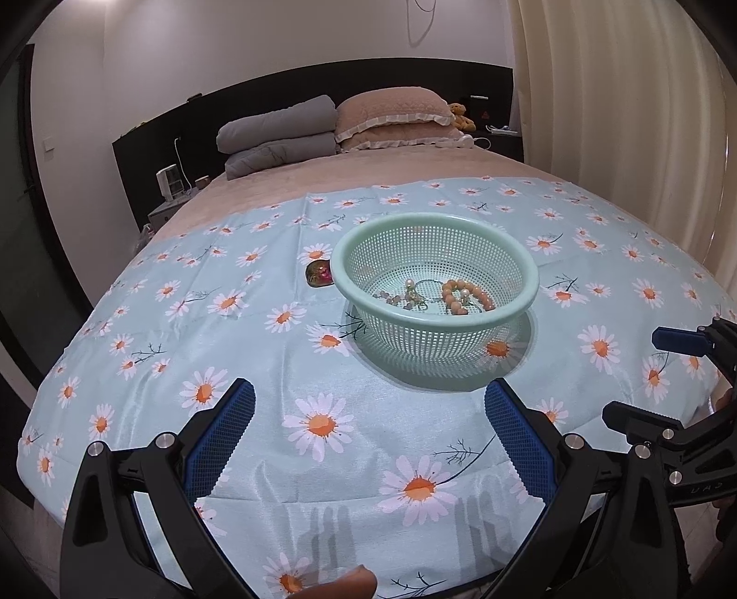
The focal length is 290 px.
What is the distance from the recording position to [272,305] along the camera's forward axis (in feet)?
1.166

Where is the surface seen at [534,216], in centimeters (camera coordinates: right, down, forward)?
(33.9, -17.0, 49.8)

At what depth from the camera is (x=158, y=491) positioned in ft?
0.138

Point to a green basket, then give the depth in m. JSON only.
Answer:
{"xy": [434, 231], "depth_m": 0.358}

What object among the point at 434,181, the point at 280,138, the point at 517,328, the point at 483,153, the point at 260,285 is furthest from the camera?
the point at 280,138

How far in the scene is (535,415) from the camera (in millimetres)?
79

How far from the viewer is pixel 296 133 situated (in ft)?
4.047

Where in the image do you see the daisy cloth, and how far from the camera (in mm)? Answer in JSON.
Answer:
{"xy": [286, 351], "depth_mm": 287}

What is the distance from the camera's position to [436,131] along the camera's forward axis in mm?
1322

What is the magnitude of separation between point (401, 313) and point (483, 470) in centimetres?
14.3

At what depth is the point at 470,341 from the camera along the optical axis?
232 mm

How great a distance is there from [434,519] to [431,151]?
1291 millimetres

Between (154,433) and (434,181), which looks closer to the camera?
(154,433)

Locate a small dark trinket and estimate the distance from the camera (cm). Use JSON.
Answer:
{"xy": [319, 272], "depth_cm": 37.6}

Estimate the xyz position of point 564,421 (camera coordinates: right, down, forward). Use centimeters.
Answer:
(17.4, 10.9, 19.4)

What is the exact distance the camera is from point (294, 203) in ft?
2.231

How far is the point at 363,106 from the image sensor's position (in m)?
1.276

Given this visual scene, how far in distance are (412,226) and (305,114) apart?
123.8cm

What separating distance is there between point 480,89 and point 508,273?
6.540 feet

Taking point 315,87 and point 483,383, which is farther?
point 315,87

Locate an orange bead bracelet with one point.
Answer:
(465, 296)
